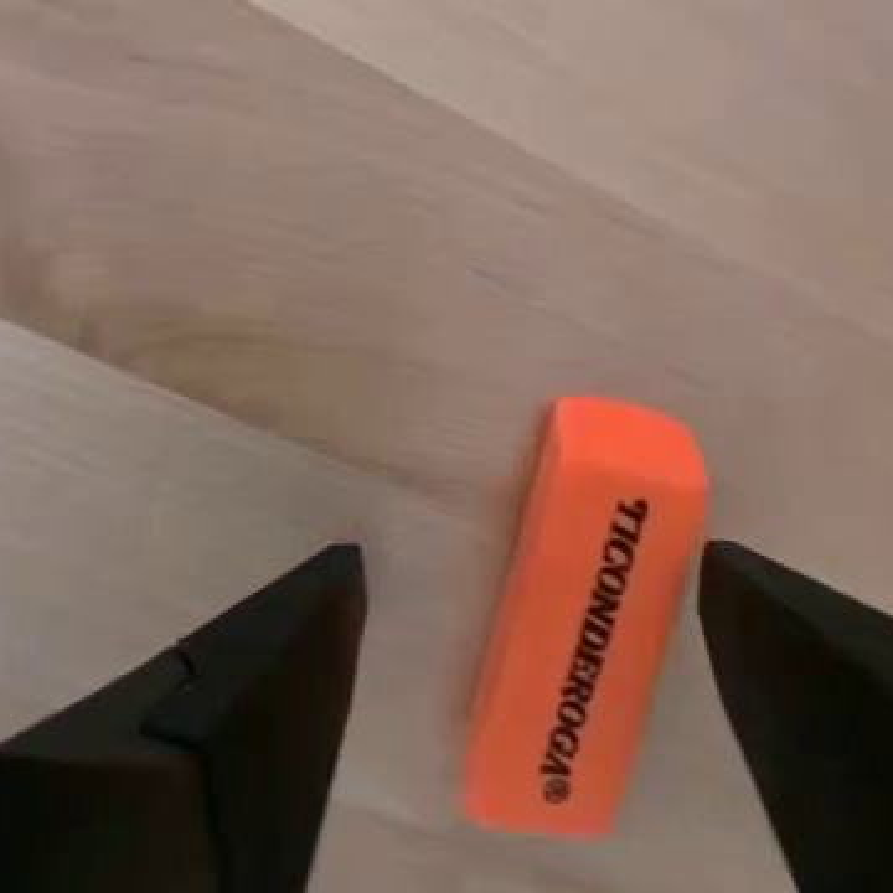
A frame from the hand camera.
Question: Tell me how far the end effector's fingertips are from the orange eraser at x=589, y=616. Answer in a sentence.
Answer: The distance from the fingertips to the orange eraser at x=589, y=616 is 0.9 cm.

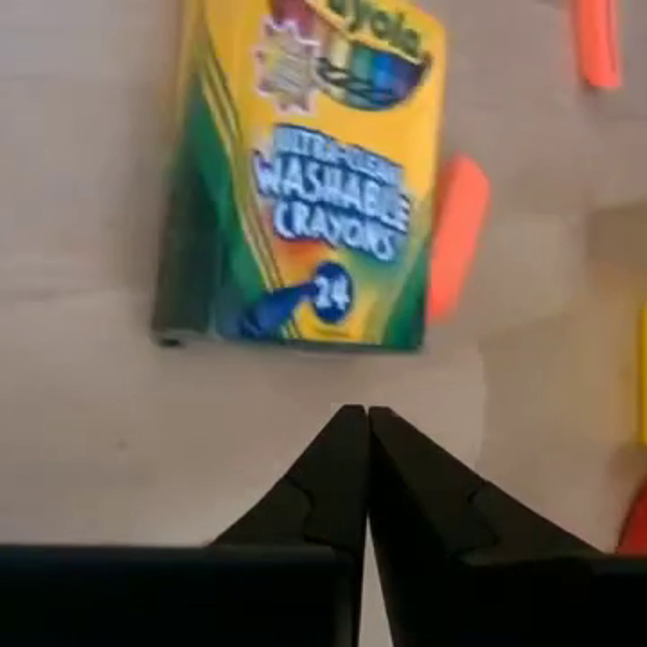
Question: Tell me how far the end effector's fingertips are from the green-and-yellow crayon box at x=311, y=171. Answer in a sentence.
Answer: The distance from the fingertips to the green-and-yellow crayon box at x=311, y=171 is 6.9 cm.

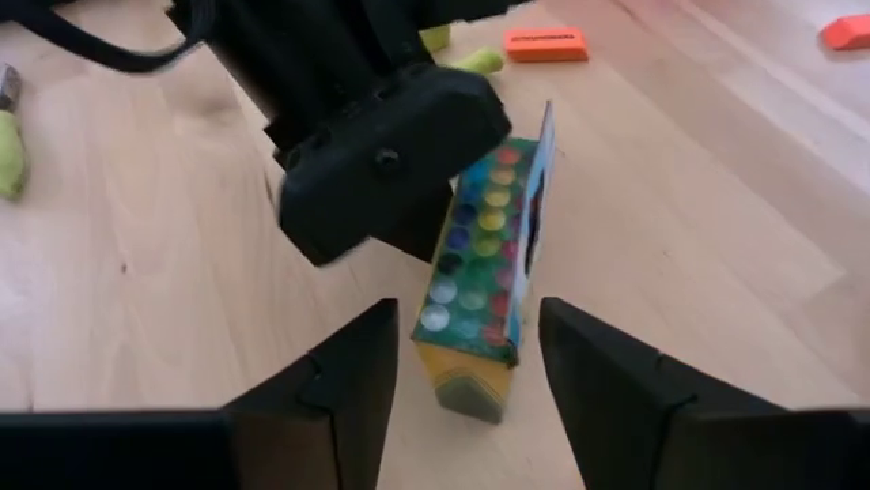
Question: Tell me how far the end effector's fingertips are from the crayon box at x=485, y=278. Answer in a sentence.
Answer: The distance from the fingertips to the crayon box at x=485, y=278 is 1.5 cm.

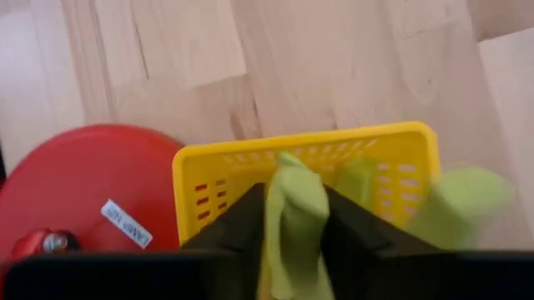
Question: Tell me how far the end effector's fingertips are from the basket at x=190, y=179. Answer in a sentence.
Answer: The distance from the fingertips to the basket at x=190, y=179 is 4.3 cm.

